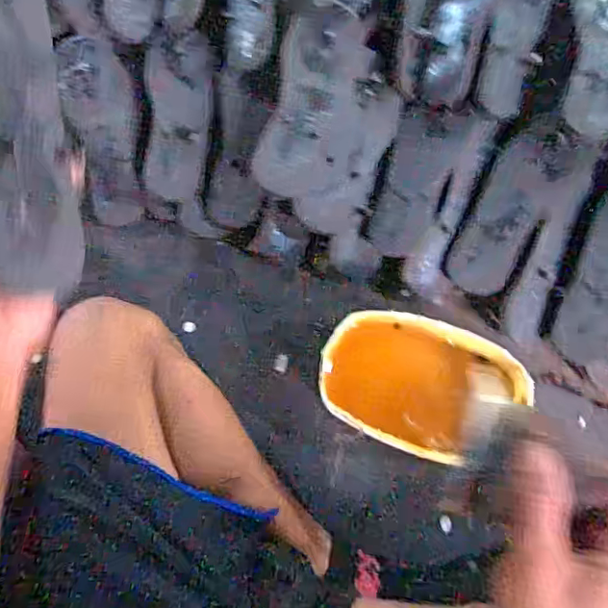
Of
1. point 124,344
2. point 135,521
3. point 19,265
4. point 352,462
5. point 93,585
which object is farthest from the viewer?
point 352,462

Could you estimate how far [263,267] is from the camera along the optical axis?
25.65 inches

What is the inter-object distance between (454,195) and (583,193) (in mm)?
142

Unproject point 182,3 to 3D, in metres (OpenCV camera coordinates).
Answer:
(-0.157, -0.387, 0.667)

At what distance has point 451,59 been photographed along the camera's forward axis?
64.7cm

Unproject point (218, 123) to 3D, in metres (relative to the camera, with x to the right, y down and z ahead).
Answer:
(-0.106, -0.224, 0.653)

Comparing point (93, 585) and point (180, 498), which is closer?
point (93, 585)

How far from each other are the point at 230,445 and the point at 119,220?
306mm

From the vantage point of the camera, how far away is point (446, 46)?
2.131ft

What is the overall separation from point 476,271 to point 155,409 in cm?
38.1

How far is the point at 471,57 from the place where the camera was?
640 millimetres

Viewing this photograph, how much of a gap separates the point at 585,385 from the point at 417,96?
0.387 meters

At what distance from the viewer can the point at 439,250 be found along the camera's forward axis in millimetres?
628

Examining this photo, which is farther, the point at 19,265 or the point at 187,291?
the point at 187,291

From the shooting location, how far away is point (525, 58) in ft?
2.081

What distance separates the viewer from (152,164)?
25.81 inches

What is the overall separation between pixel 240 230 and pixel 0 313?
1.286 feet

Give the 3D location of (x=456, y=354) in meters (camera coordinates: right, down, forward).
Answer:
(0.155, 0.051, 0.552)

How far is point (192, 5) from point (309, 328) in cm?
44.0

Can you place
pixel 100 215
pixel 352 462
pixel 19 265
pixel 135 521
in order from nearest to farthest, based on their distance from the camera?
pixel 19 265 → pixel 135 521 → pixel 352 462 → pixel 100 215

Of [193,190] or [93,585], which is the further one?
[193,190]

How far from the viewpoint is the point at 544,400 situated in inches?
24.11

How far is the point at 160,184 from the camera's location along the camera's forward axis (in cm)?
65.9
